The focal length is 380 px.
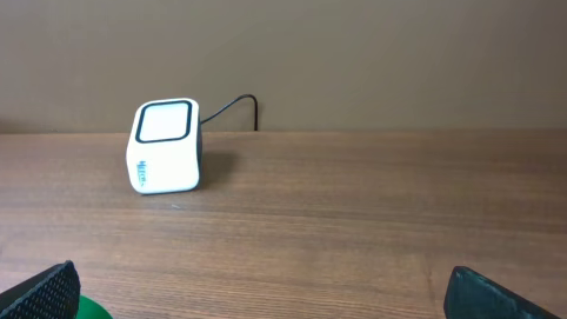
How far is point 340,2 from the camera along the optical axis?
0.534 meters

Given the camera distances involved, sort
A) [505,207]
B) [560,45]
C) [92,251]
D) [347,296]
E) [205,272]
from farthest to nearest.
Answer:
1. [560,45]
2. [505,207]
3. [92,251]
4. [205,272]
5. [347,296]

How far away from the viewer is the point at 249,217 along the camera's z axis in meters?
0.436

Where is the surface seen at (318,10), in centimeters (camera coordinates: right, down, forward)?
(4.9, -21.5, 54.2)

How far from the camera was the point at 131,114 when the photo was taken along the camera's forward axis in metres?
0.667

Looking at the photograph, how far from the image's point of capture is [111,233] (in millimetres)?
419

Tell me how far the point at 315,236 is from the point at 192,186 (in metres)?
0.181

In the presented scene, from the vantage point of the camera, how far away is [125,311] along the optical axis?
1.062ft

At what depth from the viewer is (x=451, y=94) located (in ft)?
1.913

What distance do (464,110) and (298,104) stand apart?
0.830ft

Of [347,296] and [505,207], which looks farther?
[505,207]

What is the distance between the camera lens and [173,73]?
61.8 cm

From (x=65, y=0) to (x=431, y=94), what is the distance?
23.35 inches

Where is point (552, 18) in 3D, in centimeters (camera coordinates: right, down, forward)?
(35.6, -18.8, 51.4)

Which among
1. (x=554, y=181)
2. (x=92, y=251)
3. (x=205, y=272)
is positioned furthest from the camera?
(x=554, y=181)

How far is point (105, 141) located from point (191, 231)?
13.10 inches

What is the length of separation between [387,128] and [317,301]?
14.54 inches

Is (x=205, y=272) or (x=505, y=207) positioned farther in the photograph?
(x=505, y=207)

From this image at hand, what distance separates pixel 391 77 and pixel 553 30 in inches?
8.44

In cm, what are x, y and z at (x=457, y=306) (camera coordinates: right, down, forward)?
(4.1, 3.5, 9.4)

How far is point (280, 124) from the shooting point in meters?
0.641

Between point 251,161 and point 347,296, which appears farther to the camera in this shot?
point 251,161

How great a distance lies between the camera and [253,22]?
1.843 ft
